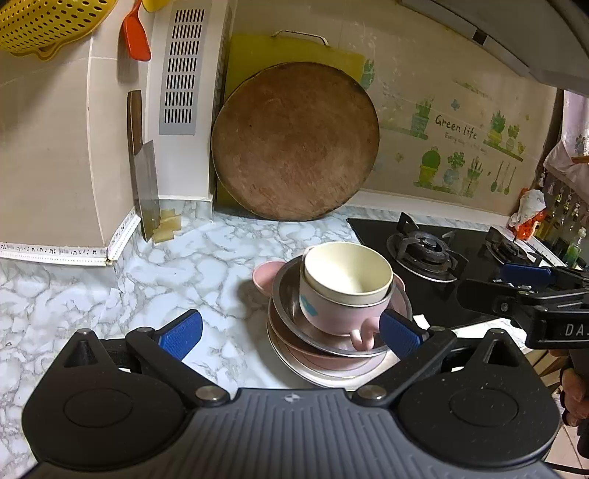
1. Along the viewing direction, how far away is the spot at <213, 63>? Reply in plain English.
Roughly 0.443 metres.
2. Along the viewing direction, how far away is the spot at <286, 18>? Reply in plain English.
Roughly 0.504 metres.
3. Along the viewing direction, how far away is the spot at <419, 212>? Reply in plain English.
Roughly 0.873 metres.
